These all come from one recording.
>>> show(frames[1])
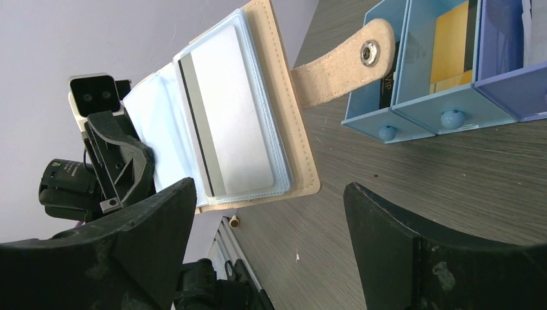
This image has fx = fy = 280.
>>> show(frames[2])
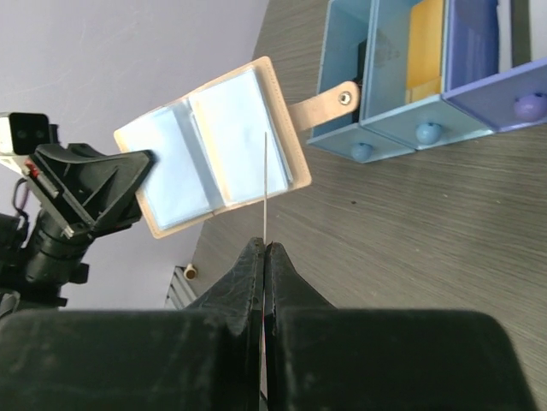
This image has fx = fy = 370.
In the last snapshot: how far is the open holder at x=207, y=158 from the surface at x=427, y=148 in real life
0.200m
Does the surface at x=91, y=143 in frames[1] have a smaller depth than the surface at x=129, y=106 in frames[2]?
yes
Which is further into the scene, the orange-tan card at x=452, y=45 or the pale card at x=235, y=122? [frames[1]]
the orange-tan card
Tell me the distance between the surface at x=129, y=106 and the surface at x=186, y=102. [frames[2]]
0.485m
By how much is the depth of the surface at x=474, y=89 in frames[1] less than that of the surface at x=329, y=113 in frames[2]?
0.061m
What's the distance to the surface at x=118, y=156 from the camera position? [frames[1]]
0.264m
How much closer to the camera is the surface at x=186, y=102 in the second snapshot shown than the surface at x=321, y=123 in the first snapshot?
0.222m
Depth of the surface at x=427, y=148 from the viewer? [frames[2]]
0.340m
